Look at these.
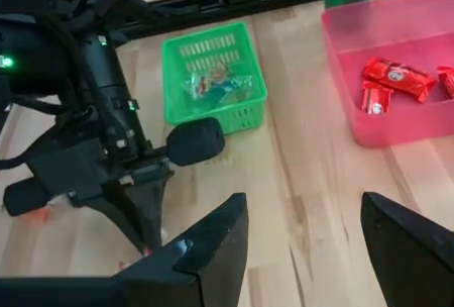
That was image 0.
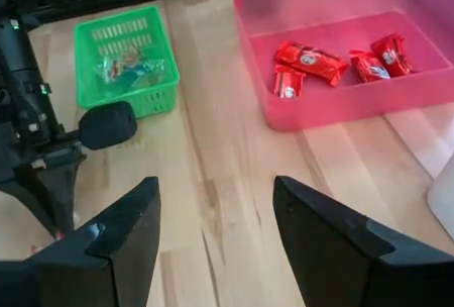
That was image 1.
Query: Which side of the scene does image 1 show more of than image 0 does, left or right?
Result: right
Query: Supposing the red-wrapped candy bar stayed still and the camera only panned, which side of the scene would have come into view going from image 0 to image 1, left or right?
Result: right
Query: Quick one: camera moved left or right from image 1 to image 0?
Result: left
